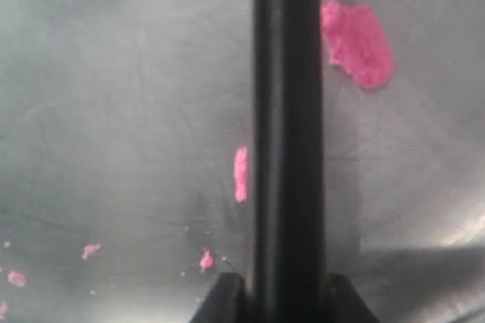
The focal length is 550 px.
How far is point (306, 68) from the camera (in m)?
0.122
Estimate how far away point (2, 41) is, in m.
0.129
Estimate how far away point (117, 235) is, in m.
0.139
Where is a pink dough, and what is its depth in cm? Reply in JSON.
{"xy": [352, 29], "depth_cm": 12.8}
